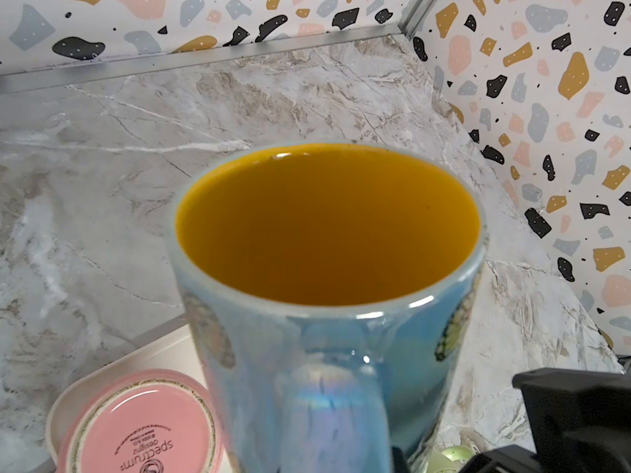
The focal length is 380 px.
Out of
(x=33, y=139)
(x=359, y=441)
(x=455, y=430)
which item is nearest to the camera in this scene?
(x=359, y=441)

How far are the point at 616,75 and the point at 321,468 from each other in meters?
0.71

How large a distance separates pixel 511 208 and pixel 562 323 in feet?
0.66

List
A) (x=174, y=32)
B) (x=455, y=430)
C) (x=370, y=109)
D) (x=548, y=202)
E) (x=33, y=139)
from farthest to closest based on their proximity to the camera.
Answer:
(x=548, y=202), (x=370, y=109), (x=174, y=32), (x=455, y=430), (x=33, y=139)

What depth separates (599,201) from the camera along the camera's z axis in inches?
24.04

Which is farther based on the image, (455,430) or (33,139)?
(455,430)

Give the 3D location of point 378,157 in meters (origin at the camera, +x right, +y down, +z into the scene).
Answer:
(0.022, -0.025, 0.130)

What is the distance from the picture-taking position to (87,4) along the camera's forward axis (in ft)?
1.37

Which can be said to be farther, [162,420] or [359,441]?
[162,420]

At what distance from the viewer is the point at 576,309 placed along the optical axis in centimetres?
60.6

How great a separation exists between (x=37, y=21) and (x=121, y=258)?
0.23m

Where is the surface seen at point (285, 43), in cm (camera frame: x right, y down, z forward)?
(-4.2, -27.1, 59.5)

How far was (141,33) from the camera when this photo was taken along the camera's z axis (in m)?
0.48

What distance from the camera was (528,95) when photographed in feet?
2.11

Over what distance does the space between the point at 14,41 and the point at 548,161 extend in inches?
29.71

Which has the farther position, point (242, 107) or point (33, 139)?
point (242, 107)

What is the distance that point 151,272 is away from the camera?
379mm

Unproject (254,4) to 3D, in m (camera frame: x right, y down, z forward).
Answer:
(-0.078, -0.287, 0.530)

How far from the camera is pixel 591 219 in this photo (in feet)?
2.06

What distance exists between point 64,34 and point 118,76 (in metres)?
0.06

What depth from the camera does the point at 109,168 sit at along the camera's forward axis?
1.330ft

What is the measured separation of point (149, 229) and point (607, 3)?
0.68 metres

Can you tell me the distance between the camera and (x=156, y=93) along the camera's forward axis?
462mm
